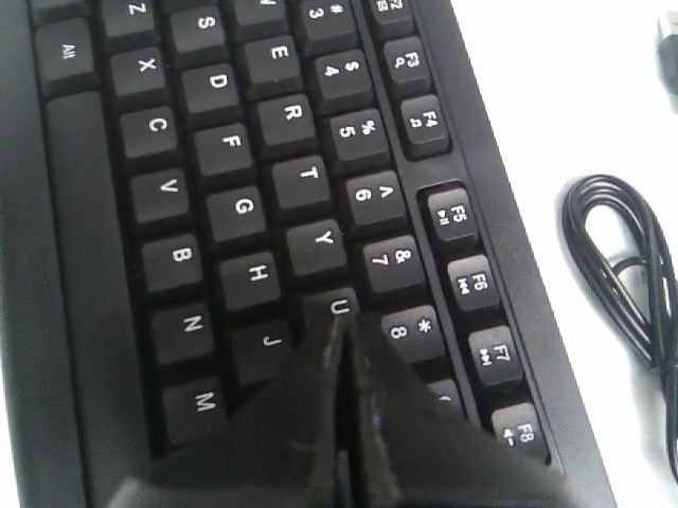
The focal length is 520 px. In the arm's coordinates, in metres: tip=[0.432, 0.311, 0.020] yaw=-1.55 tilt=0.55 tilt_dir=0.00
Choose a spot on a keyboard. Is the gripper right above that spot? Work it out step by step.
Keyboard: pixel (212, 189)
Where the gripper would land: (342, 374)
Gap right in the picture ≈ -0.036 m
Gap up in the picture ≈ 0.049 m
Picture right, in the arm's axes = (cos(yaw), sin(yaw)) = (cos(-1.55), sin(-1.55)) = (0.021, -1.000)
Picture up, in the arm's axes = (-sin(yaw), cos(yaw)) = (1.000, 0.021)
Move = gap right × picture right + gap up × picture up = -0.036 × (0.021, -1.000) + 0.049 × (1.000, 0.021) = (0.048, 0.037) m
Goal = tip + move = (0.432, 0.311) + (0.048, 0.037) = (0.480, 0.348) m
Length of the move = √(0.048² + 0.037²) = 0.061 m
Lined up (within 0.02 m)? 0.061 ≥ 0.02, so no
